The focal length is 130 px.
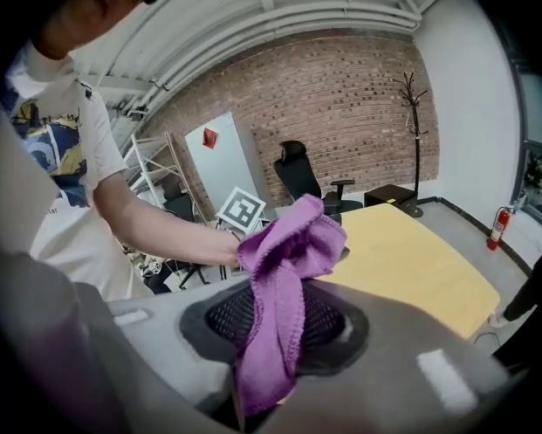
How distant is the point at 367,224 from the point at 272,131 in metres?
1.405

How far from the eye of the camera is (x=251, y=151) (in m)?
1.231

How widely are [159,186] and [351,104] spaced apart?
9.467 feet

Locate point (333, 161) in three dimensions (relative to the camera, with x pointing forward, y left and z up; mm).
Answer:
(1375, -731, 651)

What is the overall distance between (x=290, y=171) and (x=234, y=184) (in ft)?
1.641

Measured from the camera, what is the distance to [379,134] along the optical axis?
1.095 metres

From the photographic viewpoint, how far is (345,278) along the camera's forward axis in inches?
11.44

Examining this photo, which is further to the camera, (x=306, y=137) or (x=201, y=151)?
(x=306, y=137)

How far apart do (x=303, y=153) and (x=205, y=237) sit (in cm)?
118.0

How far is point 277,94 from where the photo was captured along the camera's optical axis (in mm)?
1134

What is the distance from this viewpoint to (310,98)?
42.97 inches

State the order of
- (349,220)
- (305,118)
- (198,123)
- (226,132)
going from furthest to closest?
(198,123)
(305,118)
(226,132)
(349,220)

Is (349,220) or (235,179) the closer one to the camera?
(349,220)

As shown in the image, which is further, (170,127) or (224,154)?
(170,127)

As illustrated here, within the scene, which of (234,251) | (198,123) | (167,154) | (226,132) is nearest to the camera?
(234,251)

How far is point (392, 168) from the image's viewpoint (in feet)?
4.064

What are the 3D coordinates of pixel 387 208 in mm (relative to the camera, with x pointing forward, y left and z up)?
(489, -535, 38)

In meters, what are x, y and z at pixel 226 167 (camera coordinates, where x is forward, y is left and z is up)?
(1.058, 0.383, 0.426)

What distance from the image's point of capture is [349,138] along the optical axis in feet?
3.979

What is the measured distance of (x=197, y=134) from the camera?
3.073ft

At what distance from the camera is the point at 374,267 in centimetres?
28.2

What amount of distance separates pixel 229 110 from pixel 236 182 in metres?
1.017

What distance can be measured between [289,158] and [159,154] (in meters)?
2.194
